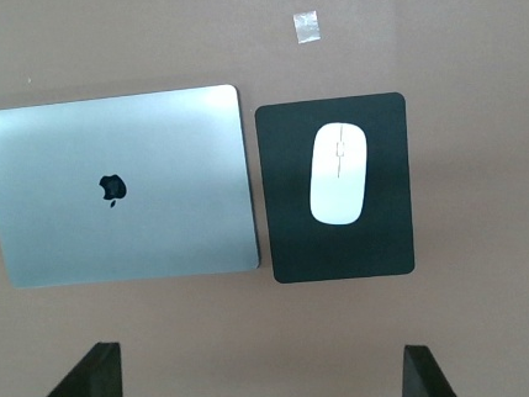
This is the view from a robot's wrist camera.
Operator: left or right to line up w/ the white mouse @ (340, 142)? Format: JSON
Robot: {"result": "right"}
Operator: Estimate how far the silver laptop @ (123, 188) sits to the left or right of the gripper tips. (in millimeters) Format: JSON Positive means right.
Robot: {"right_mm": -184}
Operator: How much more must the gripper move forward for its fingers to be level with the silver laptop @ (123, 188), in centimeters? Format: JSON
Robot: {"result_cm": 38.2}
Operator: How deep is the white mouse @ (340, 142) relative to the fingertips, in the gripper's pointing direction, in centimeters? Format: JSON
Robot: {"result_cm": 36.2}
